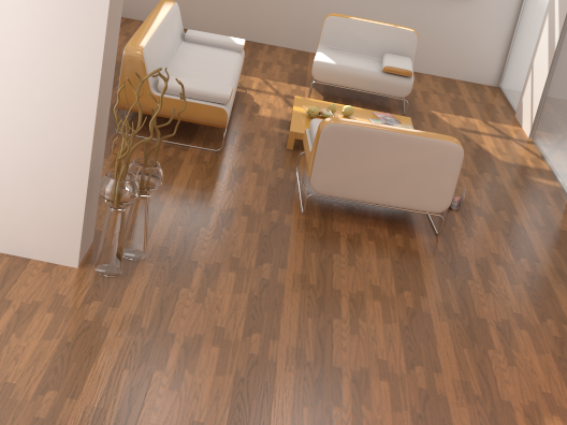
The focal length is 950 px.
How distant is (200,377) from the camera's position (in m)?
4.22

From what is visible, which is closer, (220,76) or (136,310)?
(136,310)

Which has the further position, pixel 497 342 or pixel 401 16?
pixel 401 16

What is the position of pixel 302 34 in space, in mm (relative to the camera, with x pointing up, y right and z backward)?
(1934, 200, -10374)

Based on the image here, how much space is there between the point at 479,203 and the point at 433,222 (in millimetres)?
677

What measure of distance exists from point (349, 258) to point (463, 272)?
0.70m

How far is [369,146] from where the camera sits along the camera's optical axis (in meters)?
5.95

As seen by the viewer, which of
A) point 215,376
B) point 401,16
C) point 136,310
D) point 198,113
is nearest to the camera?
point 215,376

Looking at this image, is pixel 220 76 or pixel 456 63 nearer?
pixel 220 76

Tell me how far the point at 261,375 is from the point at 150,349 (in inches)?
20.4

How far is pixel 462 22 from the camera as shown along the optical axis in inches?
404

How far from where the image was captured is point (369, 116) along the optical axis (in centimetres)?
798

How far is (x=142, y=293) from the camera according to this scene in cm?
480

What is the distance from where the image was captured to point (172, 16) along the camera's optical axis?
8.05 m

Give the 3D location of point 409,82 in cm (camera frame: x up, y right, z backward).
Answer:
(117, 112, -861)

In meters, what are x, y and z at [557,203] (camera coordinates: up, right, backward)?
(0.07, 2.04, -7.30)

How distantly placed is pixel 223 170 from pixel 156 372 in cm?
265

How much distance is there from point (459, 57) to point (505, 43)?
0.49 metres

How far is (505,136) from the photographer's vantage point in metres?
8.73

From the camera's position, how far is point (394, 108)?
8.92 meters

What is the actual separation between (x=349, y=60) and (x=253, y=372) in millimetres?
5010

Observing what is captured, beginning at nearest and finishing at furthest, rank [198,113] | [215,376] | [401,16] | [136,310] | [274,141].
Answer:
[215,376]
[136,310]
[198,113]
[274,141]
[401,16]

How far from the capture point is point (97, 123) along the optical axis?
4666 mm
